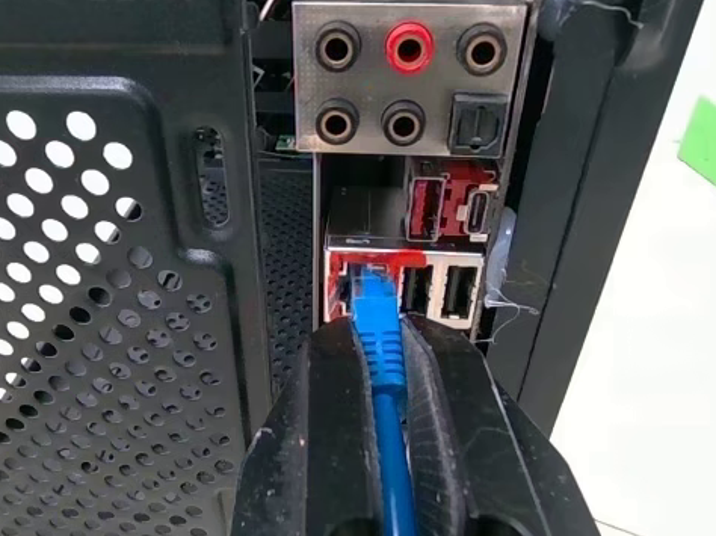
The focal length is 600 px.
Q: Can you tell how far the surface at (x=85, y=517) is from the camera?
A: about 16.3 cm
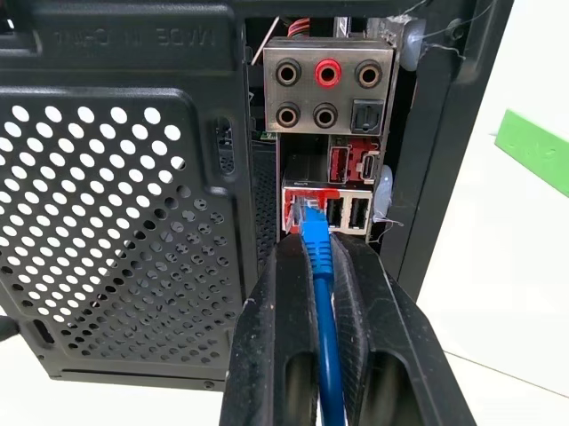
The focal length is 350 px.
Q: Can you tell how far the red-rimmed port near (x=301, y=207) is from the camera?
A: about 12.7 cm
